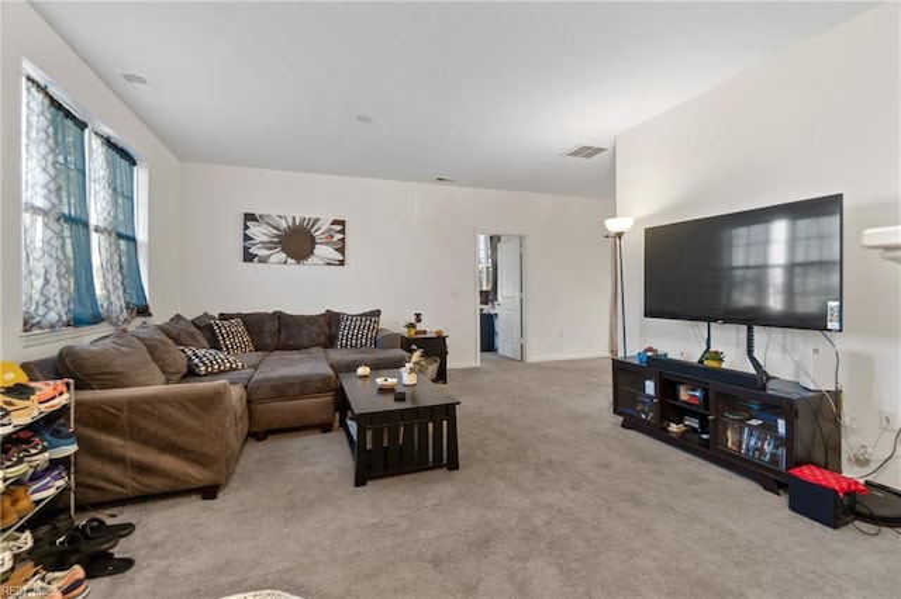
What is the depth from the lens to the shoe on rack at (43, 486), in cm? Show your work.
Edges: (28, 484), (63, 484)
True size across the view ≈ 14.4 cm
Size in the image = 63 − 28 = 35 px
Focal length ≈ 390 px
Distance = focal length × true size ÷ size in the image = 390 × 14.4 ÷ 35 = 160.5 cm
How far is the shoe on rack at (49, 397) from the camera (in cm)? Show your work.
Edges: (34, 395), (69, 395)
True size across the view ≈ 14.9 cm
Size in the image = 69 − 34 = 35 px
Distance = focal length × true size ÷ size in the image = 390 × 14.9 ÷ 35 = 166.0 cm
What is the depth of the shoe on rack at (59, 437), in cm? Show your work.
Edges: (54, 421), (68, 456)
True size across the view ≈ 16.5 cm
Size in the image = √((68 − 54)² + (456 − 421)²) = 38 px
Distance = focal length × true size ÷ size in the image = 390 × 16.5 ÷ 38 = 169.3 cm
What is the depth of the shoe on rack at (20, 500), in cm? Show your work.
Edges: (13, 486), (26, 514)
True size across the view ≈ 11.5 cm
Size in the image = √((26 − 13)² + (514 − 486)²) = 31 px
Distance = focal length × true size ÷ size in the image = 390 × 11.5 ÷ 31 = 144.7 cm
